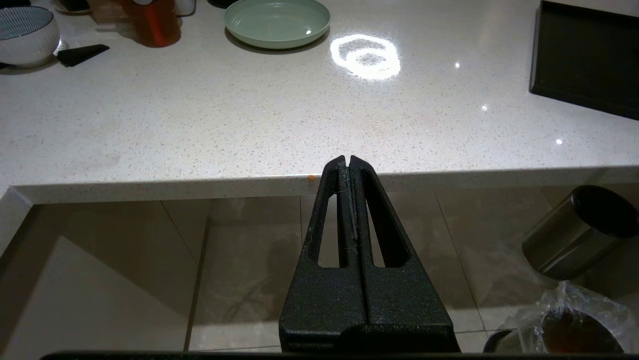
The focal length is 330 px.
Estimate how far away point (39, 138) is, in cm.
42.3
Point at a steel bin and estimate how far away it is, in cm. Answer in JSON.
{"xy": [579, 230], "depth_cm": 105.8}
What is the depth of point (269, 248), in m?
1.285
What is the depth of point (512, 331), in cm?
95.0
